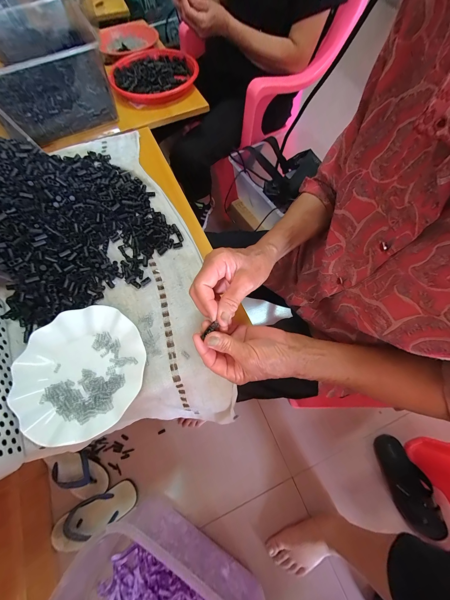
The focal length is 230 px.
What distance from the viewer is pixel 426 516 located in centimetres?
61.5

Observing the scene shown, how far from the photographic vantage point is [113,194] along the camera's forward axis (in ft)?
1.491

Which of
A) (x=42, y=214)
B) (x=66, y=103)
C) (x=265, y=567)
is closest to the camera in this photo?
(x=42, y=214)

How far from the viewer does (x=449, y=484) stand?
1.922 ft

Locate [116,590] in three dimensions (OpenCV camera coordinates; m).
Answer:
(-0.279, 0.744, 0.589)

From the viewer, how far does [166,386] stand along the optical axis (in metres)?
0.342

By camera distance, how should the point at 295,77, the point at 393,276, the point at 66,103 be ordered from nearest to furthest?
the point at 393,276, the point at 66,103, the point at 295,77

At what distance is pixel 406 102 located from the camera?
21.7 centimetres

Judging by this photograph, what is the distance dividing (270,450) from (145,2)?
213.9cm

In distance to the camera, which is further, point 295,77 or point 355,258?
point 295,77

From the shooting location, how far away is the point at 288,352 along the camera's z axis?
284 millimetres

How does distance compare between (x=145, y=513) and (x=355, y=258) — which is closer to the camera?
(x=355, y=258)

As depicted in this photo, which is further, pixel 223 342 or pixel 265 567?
pixel 265 567

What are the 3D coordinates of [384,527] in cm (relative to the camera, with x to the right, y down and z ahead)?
(43.6, 62.2, 62.8)

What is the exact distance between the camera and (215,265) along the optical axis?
272 mm

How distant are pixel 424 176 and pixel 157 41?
946mm

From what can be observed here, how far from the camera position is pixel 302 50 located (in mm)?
655

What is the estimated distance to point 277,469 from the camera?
0.713m

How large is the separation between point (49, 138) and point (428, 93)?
0.704m

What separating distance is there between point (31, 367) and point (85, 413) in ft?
0.370

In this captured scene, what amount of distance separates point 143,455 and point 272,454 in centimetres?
41.1

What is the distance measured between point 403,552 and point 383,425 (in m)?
0.355

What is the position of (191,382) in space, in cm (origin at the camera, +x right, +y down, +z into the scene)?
(-5.2, 12.7, 35.2)
